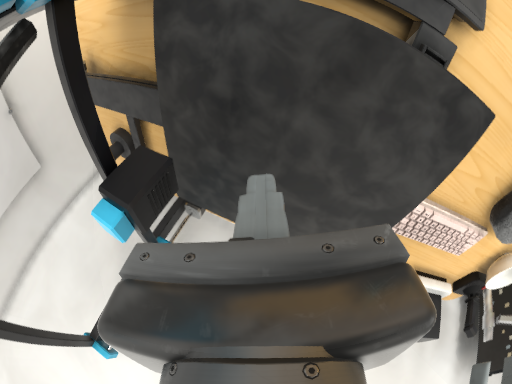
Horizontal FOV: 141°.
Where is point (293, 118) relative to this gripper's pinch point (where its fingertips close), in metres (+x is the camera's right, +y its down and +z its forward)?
(0.036, -0.076, 0.053)

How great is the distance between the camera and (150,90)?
29.5 cm

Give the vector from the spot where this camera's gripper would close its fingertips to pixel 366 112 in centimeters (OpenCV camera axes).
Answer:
(10.5, -7.4, 1.3)

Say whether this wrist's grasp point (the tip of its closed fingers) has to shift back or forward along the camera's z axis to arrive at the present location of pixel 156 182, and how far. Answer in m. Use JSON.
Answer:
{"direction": "forward", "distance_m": 0.041}

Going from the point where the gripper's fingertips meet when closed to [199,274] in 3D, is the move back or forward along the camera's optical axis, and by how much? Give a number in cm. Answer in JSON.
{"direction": "back", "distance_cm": 9.9}

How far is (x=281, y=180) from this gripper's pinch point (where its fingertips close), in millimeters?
134

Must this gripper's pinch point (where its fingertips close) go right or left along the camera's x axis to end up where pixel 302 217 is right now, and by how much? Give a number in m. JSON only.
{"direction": "right", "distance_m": 0.072}

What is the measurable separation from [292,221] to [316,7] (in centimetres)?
31.3

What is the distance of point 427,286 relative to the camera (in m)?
0.412

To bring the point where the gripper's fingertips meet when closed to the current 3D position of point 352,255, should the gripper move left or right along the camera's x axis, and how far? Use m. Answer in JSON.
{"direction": "right", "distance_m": 0.028}

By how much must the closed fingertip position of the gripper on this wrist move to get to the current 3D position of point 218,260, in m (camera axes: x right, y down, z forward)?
(-0.018, 0.029, -0.094)

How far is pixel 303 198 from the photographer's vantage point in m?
0.303

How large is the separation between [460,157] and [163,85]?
0.384 m

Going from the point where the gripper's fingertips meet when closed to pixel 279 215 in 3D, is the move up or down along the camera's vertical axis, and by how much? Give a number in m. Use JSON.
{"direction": "down", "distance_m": 0.017}

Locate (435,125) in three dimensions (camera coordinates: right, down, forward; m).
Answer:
(0.181, -0.067, 0.147)

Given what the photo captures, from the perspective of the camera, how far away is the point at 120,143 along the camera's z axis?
50.6 cm

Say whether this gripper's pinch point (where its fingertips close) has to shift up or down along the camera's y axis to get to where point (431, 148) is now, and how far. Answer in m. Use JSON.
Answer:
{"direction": "up", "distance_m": 0.042}

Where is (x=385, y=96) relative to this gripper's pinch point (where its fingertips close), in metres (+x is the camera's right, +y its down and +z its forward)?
(0.118, -0.085, -0.008)

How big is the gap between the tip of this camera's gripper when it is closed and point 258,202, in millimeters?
41

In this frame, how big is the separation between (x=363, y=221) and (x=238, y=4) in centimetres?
32.2
